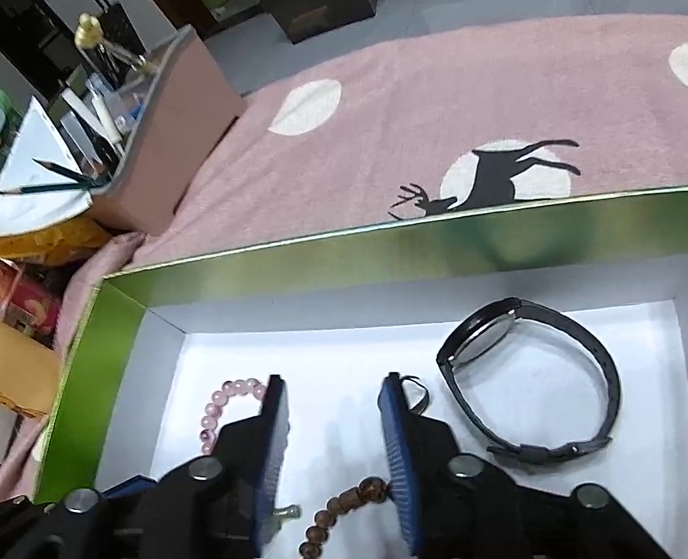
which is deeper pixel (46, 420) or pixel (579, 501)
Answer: pixel (46, 420)
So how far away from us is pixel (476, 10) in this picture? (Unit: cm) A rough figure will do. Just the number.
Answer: 114
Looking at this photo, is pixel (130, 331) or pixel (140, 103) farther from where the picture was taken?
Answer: pixel (140, 103)
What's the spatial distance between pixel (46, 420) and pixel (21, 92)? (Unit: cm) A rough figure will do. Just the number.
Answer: 372
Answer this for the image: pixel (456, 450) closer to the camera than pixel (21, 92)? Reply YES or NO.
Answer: YES
